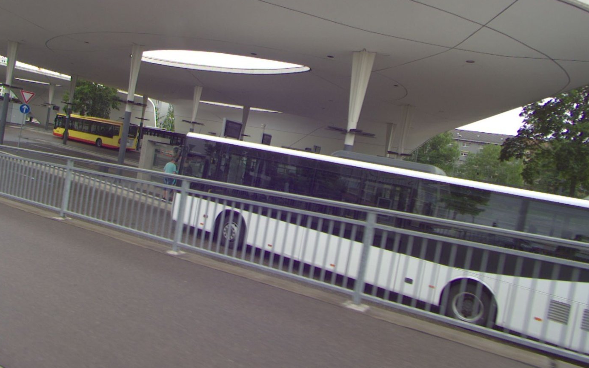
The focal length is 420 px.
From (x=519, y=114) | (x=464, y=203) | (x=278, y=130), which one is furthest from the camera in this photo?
(x=278, y=130)

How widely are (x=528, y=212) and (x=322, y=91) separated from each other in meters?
17.3

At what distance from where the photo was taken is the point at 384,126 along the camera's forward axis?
3783 centimetres

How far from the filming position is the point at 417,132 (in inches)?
1533

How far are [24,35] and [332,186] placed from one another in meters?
20.3

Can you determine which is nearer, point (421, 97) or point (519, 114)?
point (421, 97)

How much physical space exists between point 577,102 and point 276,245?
671 inches

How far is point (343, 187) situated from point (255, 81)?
55.4ft

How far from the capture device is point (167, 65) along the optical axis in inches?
1110

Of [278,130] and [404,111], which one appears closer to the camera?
[404,111]

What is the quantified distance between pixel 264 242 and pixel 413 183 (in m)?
4.19

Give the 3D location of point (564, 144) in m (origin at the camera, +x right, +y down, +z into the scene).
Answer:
(11.49, -1.66, 19.11)

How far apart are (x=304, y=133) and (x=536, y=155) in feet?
101

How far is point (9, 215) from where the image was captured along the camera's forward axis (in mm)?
6385

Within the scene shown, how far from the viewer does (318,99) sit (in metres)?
27.8

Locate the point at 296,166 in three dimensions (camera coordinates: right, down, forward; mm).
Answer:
(52, -447, 11341)

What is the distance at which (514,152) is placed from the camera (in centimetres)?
2207

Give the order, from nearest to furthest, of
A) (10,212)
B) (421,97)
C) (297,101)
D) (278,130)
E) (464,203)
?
(10,212) < (464,203) < (421,97) < (297,101) < (278,130)

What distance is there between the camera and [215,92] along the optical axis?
3379cm

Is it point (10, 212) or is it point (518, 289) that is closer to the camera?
point (10, 212)

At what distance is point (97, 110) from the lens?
5008cm

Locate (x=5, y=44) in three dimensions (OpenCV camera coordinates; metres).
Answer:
(-19.39, -8.99, 26.29)

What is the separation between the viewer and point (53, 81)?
5344 centimetres
